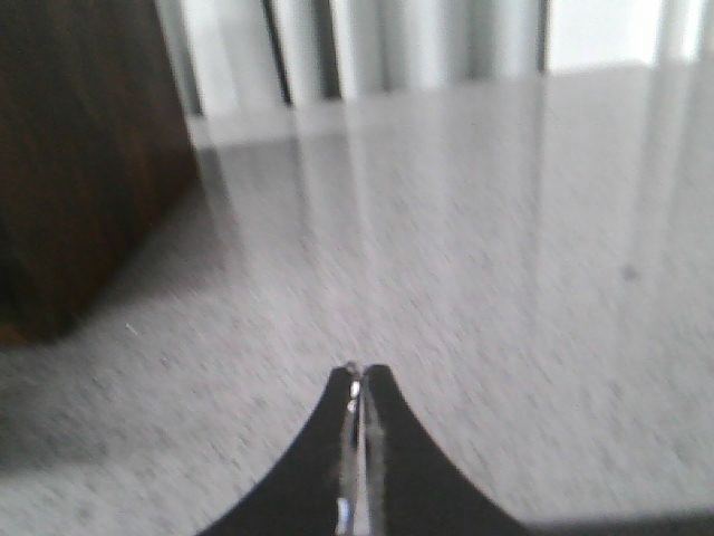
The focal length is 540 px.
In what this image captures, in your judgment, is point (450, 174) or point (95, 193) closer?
point (95, 193)

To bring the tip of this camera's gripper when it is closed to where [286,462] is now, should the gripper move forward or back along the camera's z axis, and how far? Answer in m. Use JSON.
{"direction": "back", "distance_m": 0.039}

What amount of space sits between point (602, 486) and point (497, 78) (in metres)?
0.642

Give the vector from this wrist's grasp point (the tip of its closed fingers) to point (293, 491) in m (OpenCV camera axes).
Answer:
(-0.009, -0.002, -0.047)

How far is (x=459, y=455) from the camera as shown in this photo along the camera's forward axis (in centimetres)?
19.1

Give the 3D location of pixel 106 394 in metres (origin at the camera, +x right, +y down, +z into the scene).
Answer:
(-0.113, 0.061, 0.244)

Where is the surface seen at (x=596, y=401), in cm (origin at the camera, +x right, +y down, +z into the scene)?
(8.8, 5.4, 20.5)

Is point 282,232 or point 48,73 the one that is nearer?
point 48,73

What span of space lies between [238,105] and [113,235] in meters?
0.432

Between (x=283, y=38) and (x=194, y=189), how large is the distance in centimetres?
30.9

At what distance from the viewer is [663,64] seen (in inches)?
26.45

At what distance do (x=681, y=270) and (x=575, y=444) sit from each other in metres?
0.133

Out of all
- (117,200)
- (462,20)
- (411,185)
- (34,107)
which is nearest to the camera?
(34,107)

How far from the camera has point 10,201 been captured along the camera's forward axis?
10.02 inches

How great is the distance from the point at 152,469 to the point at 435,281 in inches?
6.37

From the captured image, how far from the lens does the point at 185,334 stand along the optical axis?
0.278 metres

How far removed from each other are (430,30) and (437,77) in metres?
0.058

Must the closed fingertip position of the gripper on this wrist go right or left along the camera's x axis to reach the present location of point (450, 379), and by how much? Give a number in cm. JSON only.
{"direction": "right", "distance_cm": 3.6}

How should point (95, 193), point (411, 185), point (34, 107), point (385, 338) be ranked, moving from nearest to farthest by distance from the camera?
point (385, 338), point (34, 107), point (95, 193), point (411, 185)

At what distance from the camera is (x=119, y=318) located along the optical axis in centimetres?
29.9

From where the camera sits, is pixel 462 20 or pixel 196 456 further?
pixel 462 20

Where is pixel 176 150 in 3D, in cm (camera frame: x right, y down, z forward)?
(-15.3, -8.8, 45.6)

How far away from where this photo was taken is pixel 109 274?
0.335 metres

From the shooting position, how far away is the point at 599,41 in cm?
69.6

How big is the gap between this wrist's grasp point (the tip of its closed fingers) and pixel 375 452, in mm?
33

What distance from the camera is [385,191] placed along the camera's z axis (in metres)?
0.418

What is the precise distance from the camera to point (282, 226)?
38.1 centimetres
